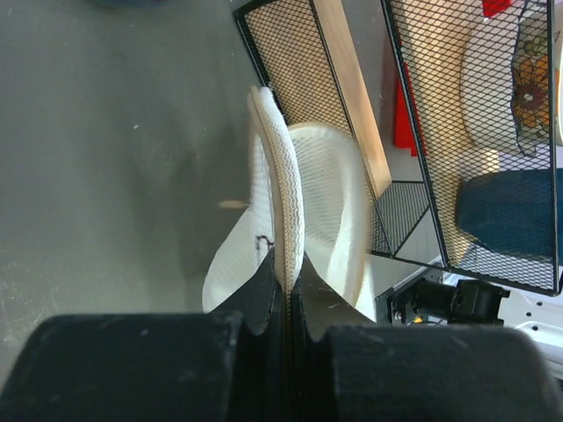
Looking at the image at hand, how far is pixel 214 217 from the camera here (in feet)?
1.102

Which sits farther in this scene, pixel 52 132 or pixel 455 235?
pixel 455 235

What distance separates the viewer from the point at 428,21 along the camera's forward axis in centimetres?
25.4

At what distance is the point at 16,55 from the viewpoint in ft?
0.732

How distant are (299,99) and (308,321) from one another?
300 mm

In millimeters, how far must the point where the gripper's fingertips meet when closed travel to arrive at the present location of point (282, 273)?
43

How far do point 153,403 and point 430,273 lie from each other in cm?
70.1

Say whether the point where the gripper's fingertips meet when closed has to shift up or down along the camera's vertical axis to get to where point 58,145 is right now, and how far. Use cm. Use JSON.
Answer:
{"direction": "up", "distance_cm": 6.6}

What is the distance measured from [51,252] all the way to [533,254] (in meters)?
0.376

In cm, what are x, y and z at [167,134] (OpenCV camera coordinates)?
(-10.3, -6.7, 29.7)

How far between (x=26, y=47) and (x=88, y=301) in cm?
18.4

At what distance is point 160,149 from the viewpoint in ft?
0.965

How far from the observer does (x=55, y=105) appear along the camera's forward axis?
240mm

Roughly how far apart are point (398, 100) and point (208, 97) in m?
0.338

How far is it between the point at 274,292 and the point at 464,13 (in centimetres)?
32.0

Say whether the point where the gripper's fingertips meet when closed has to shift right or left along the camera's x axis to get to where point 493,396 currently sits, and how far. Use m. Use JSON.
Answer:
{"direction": "right", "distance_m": 0.017}

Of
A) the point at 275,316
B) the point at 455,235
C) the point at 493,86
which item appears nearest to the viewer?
the point at 275,316

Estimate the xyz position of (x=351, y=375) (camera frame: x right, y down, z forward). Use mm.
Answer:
(6, 15, 30)

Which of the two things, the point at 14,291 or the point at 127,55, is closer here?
the point at 14,291

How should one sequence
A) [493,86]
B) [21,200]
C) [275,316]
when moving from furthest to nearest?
[493,86]
[21,200]
[275,316]

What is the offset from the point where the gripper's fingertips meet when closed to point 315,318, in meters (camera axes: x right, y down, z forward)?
(0.005, 0.004, -0.074)

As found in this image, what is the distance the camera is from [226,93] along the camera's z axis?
33.4 centimetres

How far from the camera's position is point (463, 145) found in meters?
0.317

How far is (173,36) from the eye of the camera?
29.3 cm

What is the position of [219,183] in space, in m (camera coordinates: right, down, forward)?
(-0.065, -0.028, 0.337)

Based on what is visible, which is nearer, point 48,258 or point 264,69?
point 48,258

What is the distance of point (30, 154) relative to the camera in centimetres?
23.2
